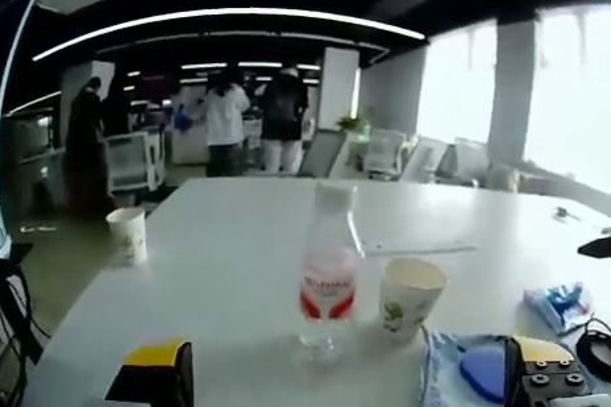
Q1. With zero at the image's left edge, would a horizontal ruler reading at the blue-and-white packet at <461, 373> exceed one at the small blue wrapper at <557, 303>?
A1. No

Q2. Would the left-right distance between the small blue wrapper at <557, 303> and the blue-and-white packet at <461, 373> start shrinking if the small blue wrapper at <557, 303> rolled toward the right of the picture?
A2. No

